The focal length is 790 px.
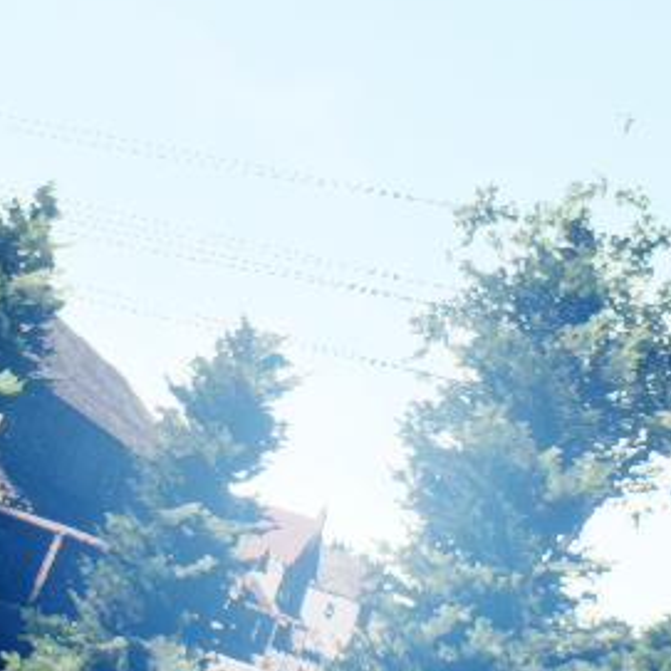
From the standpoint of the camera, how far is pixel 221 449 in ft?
44.8

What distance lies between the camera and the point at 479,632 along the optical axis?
10.5 meters

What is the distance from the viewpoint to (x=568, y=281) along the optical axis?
1406 cm

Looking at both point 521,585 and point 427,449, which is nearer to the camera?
point 521,585

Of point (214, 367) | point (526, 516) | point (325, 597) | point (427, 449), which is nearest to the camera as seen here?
point (526, 516)

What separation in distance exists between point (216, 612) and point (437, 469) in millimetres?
4788

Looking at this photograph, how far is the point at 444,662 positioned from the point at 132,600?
5.11m

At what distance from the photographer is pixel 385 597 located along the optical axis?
11.8 meters

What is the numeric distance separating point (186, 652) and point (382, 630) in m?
3.24

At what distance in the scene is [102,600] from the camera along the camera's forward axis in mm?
13181

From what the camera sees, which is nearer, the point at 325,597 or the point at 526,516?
the point at 526,516

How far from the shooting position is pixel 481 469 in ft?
41.5

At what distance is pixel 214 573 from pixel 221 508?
1167mm

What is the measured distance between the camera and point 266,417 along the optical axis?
47.1ft

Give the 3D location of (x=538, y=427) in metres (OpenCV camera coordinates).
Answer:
(3.43, 1.63, 13.27)

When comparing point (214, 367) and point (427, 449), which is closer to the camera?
point (427, 449)

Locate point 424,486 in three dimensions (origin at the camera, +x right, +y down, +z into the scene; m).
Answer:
(1.51, 2.64, 13.23)

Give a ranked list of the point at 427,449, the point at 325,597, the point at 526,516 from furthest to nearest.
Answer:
the point at 325,597 > the point at 427,449 > the point at 526,516

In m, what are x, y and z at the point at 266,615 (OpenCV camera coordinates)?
(-4.97, 20.49, 55.54)

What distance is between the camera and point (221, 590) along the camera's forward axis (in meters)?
13.0

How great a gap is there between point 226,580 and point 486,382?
5.76 m

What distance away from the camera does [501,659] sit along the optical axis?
11.5 m

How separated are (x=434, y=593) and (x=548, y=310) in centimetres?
526
